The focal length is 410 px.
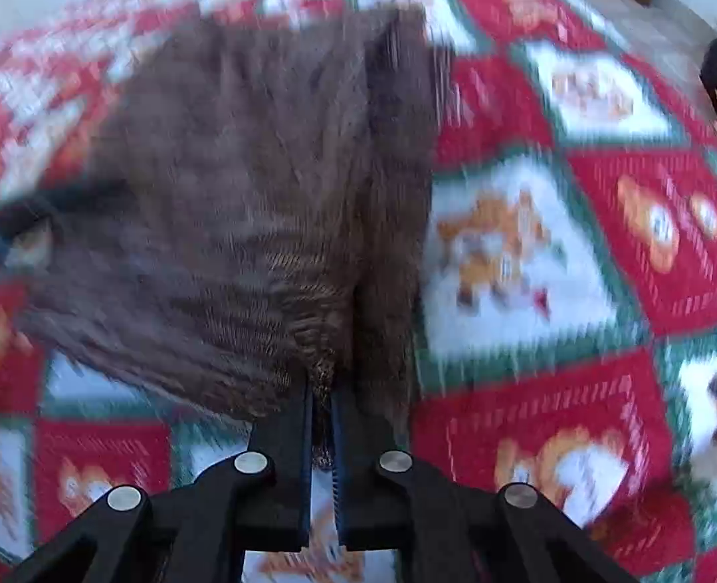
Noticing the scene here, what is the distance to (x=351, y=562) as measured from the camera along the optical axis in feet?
0.373

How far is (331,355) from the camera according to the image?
0.414 ft

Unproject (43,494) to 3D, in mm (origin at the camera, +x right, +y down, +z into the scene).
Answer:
(-157, 108, 143)

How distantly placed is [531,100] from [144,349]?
8.99 inches

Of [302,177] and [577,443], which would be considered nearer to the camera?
[577,443]

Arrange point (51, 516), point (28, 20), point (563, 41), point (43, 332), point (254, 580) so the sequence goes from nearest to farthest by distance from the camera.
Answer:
1. point (254, 580)
2. point (51, 516)
3. point (43, 332)
4. point (563, 41)
5. point (28, 20)

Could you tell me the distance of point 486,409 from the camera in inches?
5.03

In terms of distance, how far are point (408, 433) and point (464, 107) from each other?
0.535 feet

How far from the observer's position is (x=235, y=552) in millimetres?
60

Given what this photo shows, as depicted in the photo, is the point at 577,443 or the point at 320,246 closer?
the point at 577,443

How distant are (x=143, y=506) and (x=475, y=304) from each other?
0.122m

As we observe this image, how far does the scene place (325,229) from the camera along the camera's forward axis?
0.151 meters

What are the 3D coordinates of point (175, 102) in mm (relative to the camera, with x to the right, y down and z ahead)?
(-109, -114, 210)

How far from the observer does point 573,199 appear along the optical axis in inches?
6.17

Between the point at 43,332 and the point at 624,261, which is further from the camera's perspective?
the point at 43,332

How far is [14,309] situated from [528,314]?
296 millimetres

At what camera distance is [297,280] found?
0.467 ft

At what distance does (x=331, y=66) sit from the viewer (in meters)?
0.199

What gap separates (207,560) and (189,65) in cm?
27.3

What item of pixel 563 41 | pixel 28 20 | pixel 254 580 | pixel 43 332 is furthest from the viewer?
pixel 28 20

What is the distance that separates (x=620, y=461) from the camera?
0.109 metres

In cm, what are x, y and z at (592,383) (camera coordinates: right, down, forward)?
(8.2, 3.2, 12.3)

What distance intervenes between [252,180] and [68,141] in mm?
281
